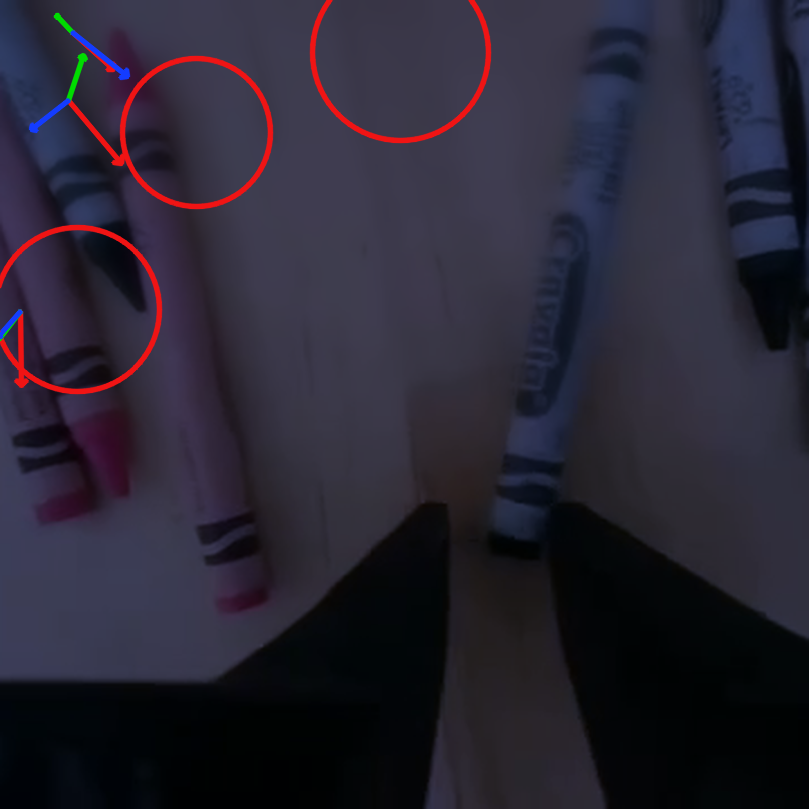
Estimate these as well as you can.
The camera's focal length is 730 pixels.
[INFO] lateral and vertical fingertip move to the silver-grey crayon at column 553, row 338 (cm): right by 0.5 and up by 3.0
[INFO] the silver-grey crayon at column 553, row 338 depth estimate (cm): 10.2
